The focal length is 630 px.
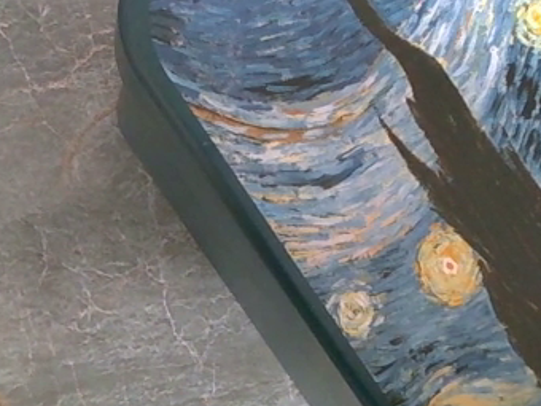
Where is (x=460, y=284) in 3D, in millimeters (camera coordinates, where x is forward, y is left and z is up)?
(91, -27, -12)

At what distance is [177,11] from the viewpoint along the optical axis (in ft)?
0.268

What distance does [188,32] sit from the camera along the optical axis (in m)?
0.082

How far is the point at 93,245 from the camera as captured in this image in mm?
149

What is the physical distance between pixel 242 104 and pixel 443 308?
4.0cm

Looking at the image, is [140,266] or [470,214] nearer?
[470,214]

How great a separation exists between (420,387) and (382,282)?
0.016 m

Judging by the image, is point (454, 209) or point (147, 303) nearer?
point (454, 209)

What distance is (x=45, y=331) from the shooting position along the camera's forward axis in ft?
0.475

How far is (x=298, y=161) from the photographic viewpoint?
0.085m

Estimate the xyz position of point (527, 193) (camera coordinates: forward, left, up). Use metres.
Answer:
(0.094, -0.039, 0.001)

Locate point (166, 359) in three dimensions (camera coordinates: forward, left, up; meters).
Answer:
(0.152, 0.025, -0.038)

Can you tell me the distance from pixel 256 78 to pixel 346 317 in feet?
0.113

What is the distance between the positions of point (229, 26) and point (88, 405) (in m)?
0.103

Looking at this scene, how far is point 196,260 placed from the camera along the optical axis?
155mm

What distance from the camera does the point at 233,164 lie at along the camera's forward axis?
0.271 feet

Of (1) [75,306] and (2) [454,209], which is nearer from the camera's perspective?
(2) [454,209]

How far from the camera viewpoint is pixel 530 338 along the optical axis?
0.307 ft

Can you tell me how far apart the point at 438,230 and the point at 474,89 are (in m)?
0.022

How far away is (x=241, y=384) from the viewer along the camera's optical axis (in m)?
0.157
